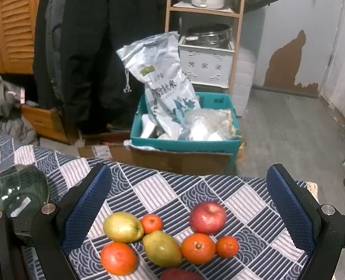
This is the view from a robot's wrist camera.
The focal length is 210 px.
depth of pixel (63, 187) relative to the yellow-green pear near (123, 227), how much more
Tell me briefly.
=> Around 111mm, I think.
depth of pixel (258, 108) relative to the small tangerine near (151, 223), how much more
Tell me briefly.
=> Around 1033mm, I think.
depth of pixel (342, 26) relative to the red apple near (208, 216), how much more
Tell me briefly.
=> Around 678mm, I think.
